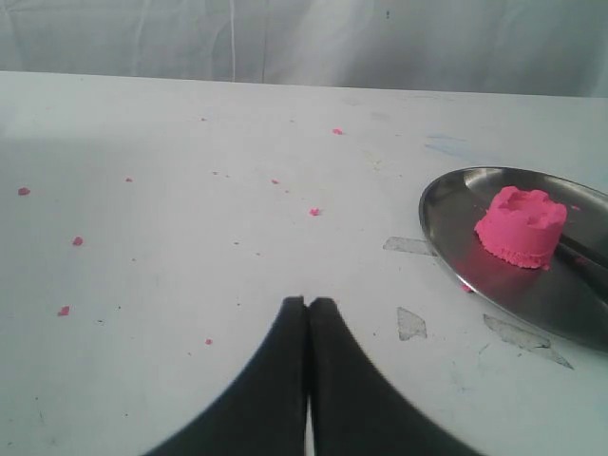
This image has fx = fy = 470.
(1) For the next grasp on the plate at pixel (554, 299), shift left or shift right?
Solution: Right.
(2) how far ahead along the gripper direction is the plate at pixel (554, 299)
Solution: Approx. 23.0 cm.
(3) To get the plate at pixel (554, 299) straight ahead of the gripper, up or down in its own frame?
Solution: Down.
